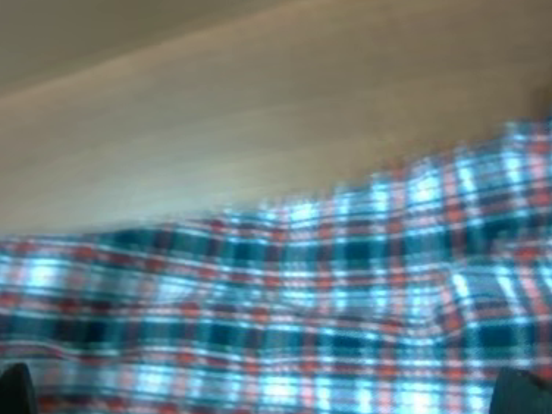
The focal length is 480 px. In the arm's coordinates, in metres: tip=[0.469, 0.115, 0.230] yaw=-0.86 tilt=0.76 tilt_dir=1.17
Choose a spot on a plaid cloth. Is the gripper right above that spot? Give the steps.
Plaid cloth: at (273, 341)
Where the gripper would land: (418, 347)
Error right in the image ~ -0.104 m
Error up in the image ~ 0.002 m
Image right, in the arm's axes = (cos(yaw), sin(yaw)) = (cos(-0.86), sin(-0.86)) = (0.652, -0.758)
Image up, in the arm's axes = (-sin(yaw), cos(yaw)) = (0.758, 0.652)
Move = error right * image right + error up * image up = -0.104 * (0.652, -0.758) + 0.002 * (0.758, 0.652) = (-0.066, 0.080) m
New position = tip + move = (0.469, 0.115) + (-0.066, 0.080) = (0.403, 0.195) m
Length of the move = sqrt((-0.066)**2 + 0.080**2) = 0.104 m
Lined up (within 0.02 m)? 0.104 >= 0.02, so no
